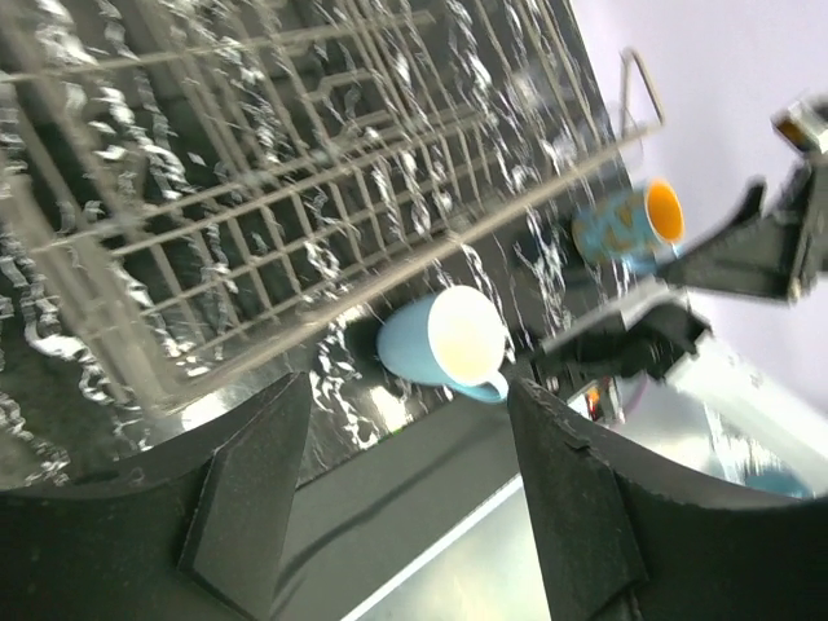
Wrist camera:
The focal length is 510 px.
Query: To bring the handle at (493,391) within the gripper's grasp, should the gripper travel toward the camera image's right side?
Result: yes
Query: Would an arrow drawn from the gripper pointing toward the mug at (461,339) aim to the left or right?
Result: right
